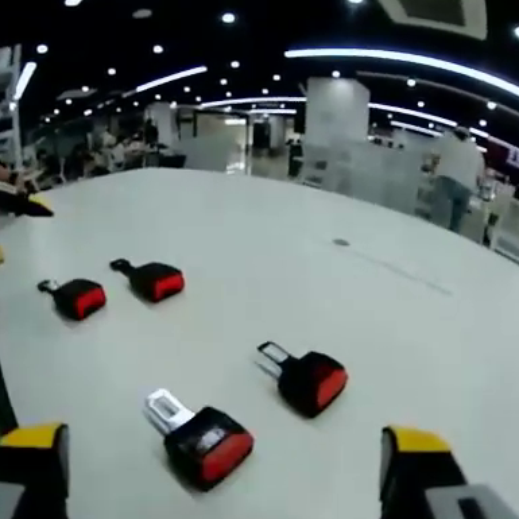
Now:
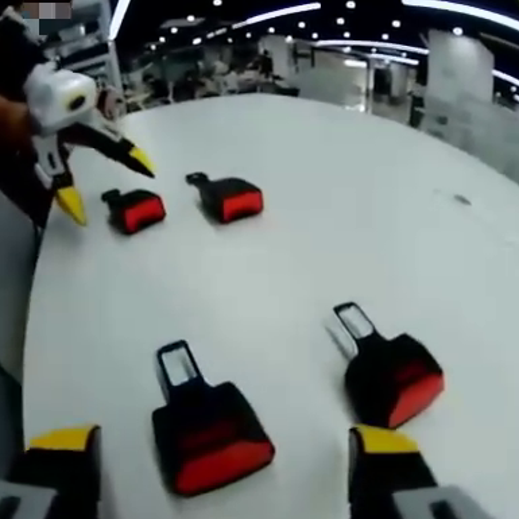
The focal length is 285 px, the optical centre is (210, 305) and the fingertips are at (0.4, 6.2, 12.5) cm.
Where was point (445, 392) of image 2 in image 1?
[349, 380]
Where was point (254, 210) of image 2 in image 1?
[178, 288]
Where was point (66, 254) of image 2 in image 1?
[26, 340]
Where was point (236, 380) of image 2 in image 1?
[211, 405]
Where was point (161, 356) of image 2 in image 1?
[148, 404]
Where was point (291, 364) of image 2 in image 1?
[238, 389]
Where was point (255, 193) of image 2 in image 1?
[177, 275]
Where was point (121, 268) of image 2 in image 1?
[81, 349]
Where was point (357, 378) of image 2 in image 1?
[286, 385]
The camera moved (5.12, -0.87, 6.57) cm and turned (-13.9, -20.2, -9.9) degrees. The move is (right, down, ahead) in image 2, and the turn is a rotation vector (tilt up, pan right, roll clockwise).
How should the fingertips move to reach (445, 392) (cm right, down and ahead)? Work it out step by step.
In image 1: (349, 380)
Lens distortion: too large to triangulate
Depth ~ 13.2 cm
Right of the camera ~ 15.4 cm
Down from the camera ~ 5.7 cm
Offset = (right, down, depth) - fingertips = (15.4, 5.7, 13.2) - (0.4, 6.2, 12.5) = (15.0, -0.5, 0.7) cm
If I closed now, would that point be between the fingertips? no
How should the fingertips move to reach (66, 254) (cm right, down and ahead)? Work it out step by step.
In image 1: (26, 340)
Lens distortion: too large to triangulate
Depth ~ 28.8 cm
Right of the camera ~ -16.2 cm
Down from the camera ~ -5.8 cm
Offset = (right, down, depth) - fingertips = (-16.2, -5.8, 28.8) - (0.4, 6.2, 12.5) = (-16.6, -12.0, 16.3) cm
If I closed now, would that point be between the fingertips? no
